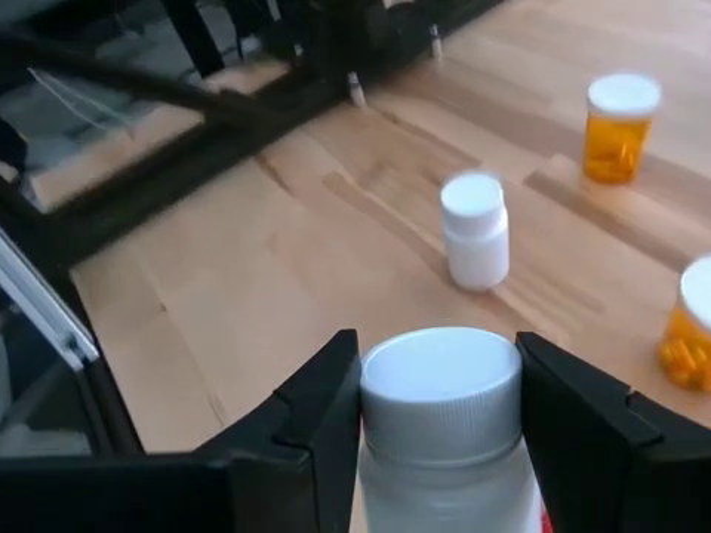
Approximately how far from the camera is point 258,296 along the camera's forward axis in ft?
1.188

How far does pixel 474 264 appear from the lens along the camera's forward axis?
29.3 cm

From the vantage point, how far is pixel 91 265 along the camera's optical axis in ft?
1.428

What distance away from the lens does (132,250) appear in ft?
1.425

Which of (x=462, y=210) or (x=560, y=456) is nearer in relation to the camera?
(x=560, y=456)

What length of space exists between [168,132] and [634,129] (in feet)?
1.511

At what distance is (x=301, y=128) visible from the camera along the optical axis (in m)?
0.490

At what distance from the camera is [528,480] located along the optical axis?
9.5 cm

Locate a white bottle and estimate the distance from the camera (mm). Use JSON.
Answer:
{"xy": [445, 407], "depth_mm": 85}

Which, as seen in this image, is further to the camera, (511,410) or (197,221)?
(197,221)

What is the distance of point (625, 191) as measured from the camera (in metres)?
0.333

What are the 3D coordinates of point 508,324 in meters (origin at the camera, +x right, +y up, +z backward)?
(0.096, -0.036, -0.293)

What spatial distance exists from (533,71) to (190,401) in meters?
0.413

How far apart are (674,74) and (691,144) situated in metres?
0.096

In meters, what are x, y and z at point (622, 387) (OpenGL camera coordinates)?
(0.043, -0.019, -0.074)

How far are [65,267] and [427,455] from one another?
433 millimetres

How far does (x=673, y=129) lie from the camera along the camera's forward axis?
35.7 cm
